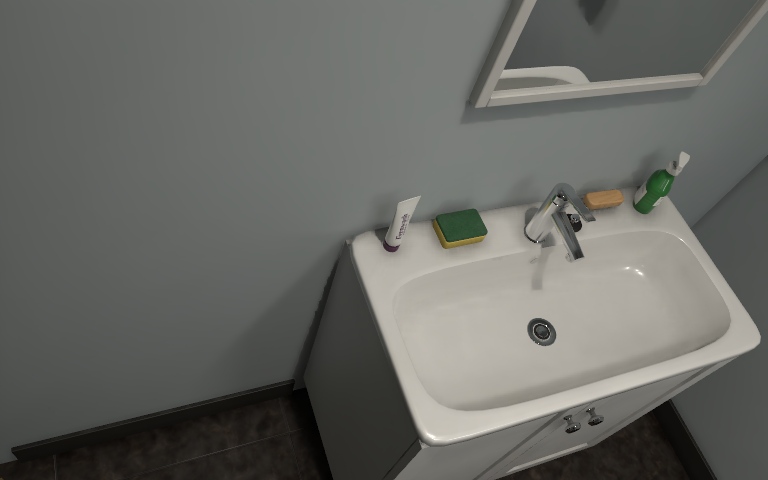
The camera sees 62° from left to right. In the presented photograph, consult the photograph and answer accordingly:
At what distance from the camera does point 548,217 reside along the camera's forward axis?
1.28m

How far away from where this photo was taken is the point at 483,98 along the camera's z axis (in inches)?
39.86

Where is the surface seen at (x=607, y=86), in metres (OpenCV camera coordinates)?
(0.383, -0.263, 1.103)

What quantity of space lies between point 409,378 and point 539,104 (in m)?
0.53

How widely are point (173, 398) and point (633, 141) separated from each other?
127.6cm

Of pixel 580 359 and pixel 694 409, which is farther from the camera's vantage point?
pixel 694 409

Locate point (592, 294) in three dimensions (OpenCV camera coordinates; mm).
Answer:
(480, 125, 1482)

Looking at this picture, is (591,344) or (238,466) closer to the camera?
(591,344)

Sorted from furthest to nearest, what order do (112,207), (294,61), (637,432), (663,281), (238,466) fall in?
(637,432), (238,466), (663,281), (112,207), (294,61)

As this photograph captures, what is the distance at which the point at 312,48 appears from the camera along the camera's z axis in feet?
2.77

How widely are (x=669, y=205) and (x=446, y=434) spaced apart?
817 millimetres

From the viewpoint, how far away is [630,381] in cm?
121.0

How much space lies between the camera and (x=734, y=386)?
1.85 meters

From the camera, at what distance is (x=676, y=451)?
2.09 meters

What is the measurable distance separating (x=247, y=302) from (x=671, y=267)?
3.157 ft

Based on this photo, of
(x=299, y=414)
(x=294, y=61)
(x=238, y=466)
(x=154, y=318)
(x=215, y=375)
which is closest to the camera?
(x=294, y=61)

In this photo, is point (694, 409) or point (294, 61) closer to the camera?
point (294, 61)

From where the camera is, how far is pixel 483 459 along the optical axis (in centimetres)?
147.2

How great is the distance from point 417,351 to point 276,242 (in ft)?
1.17

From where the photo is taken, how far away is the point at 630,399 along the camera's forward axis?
1.46 metres

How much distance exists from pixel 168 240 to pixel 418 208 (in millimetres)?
477

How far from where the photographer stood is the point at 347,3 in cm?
80.2

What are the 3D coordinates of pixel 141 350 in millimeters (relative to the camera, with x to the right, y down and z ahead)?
(-523, 238, 1390)
